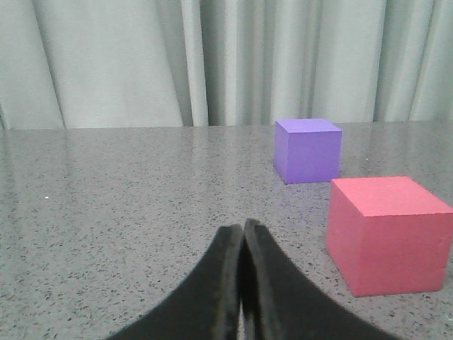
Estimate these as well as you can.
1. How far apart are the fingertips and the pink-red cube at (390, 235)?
149 millimetres.
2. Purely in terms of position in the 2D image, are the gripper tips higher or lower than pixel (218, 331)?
Higher.
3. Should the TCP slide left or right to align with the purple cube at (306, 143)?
Right.
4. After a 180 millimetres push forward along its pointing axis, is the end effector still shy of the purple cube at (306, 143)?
Yes.
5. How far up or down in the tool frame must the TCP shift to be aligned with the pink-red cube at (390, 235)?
Down: 50 millimetres.
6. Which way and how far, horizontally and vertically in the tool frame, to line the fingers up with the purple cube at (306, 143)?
Right: 75 millimetres, down: 47 millimetres.
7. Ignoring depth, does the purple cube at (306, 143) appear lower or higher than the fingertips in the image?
Higher.
